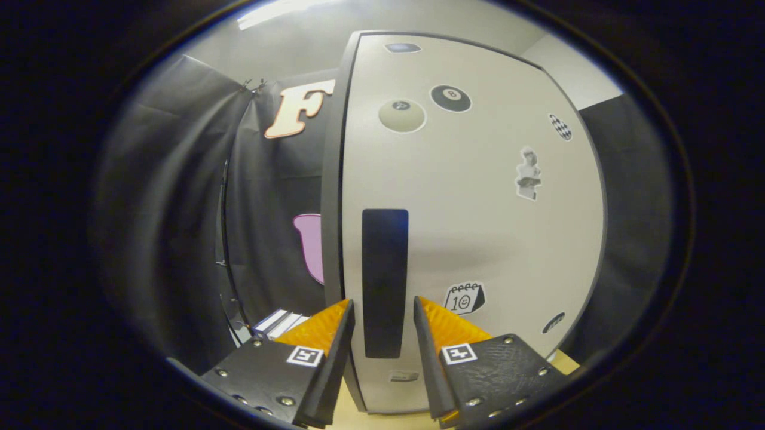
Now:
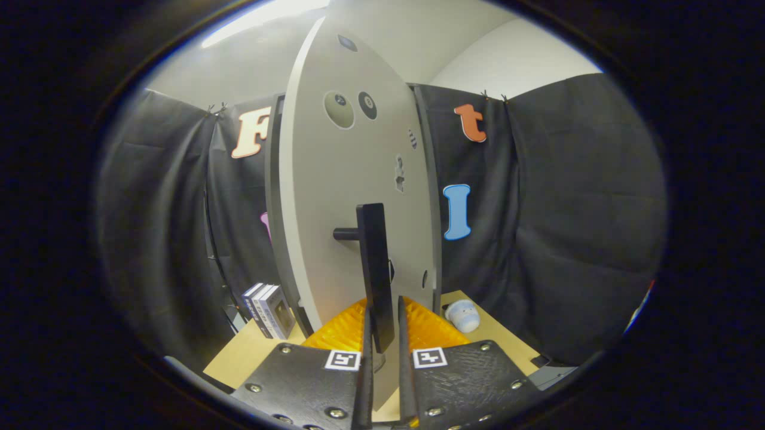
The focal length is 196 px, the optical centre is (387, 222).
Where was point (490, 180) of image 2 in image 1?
hidden
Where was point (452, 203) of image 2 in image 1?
hidden
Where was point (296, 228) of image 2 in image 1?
moved
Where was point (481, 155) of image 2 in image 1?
hidden
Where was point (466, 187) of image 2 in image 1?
hidden
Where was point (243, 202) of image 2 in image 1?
[272, 197]
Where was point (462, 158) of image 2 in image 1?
hidden
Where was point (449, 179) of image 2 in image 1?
hidden
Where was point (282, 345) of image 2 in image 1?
on the gripper
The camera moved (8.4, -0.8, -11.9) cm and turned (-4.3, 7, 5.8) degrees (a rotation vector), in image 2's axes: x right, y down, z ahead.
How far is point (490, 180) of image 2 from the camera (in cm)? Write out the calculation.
Same point in image 1: hidden, so can't triangulate
Depth by eye ≈ 85.3 cm
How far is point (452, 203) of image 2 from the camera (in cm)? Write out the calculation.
Same point in image 1: hidden, so can't triangulate
Depth by eye ≈ 84.3 cm
